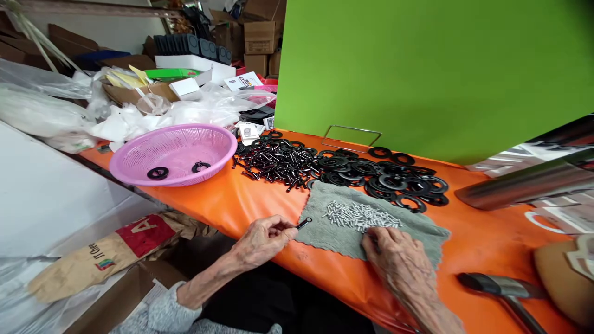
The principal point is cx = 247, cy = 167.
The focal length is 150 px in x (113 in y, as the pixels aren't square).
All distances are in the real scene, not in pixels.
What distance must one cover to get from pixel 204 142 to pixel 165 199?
29.3cm

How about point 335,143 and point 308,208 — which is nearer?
point 308,208

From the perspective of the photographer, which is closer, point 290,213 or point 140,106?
point 290,213

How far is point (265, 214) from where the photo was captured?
0.331 metres

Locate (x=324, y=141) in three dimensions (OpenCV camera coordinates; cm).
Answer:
(29.0, -12.9, 54.4)

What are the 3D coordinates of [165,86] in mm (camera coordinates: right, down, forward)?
(-336, -436, 596)

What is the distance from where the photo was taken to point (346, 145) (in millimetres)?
515

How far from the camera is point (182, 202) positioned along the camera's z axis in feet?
1.237

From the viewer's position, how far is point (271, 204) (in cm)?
35.1

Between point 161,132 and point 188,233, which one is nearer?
point 161,132

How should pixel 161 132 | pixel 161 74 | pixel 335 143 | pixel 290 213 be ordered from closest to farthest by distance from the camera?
pixel 290 213
pixel 161 132
pixel 335 143
pixel 161 74

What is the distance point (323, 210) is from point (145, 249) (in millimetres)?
669

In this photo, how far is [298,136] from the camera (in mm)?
572

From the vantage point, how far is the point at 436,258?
0.832 ft

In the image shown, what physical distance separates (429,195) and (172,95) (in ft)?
3.140

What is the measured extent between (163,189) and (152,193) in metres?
0.033

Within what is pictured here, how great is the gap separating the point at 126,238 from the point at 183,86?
2.569 feet

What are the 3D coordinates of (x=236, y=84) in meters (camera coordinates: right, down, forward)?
(-0.059, -0.595, 0.792)

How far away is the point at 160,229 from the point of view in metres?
0.618

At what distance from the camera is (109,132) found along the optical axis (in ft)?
1.912

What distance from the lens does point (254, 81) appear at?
0.834 metres

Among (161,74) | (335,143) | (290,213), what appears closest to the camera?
(290,213)

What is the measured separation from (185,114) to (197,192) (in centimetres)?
40.3
